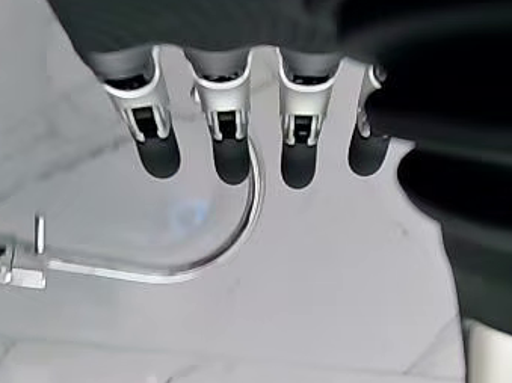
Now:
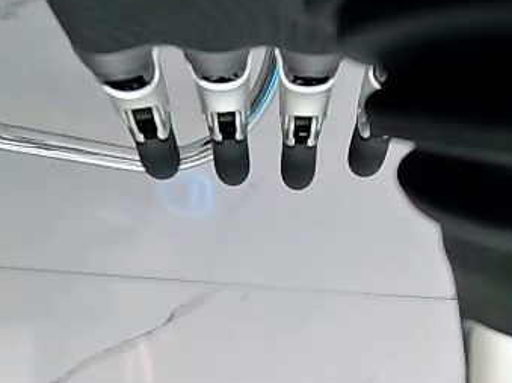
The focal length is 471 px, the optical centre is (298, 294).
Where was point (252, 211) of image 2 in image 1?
[241, 301]
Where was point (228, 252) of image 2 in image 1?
[220, 332]
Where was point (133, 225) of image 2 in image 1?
[147, 310]
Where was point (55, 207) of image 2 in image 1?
[89, 297]
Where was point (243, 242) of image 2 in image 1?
[233, 324]
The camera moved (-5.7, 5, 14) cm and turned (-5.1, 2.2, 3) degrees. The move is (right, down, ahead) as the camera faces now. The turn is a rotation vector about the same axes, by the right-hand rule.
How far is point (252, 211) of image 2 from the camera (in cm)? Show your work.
In image 1: (241, 301)
Lens distortion: small
Corrected for the turn = (241, 301) rotated by (5.1, -2.2, -3) degrees = (222, 262)
Disparity in y = 262 - 211 = 51 px
Pixels from centre = 262 - 294 = -32 px
Depth = (focal length · move down - pixels from centre · move ahead) / disparity = (471 · 5 - (-32) · 14) / 51 = (2355 - (-448)) / 51 = 2803 / 51 = 55.0 cm
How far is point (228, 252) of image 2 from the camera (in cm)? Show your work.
In image 1: (220, 332)
Lens distortion: small
Corrected for the turn = (220, 332) rotated by (5.1, -2.2, -3) degrees = (203, 295)
Disparity in y = 295 - 252 = 43 px
Pixels from centre = 295 - 294 = 1 px
Depth = (focal length · move down - pixels from centre · move ahead) / disparity = (471 · 5 - 1 · 14) / 43 = (2355 - 14) / 43 = 2341 / 43 = 54.4 cm
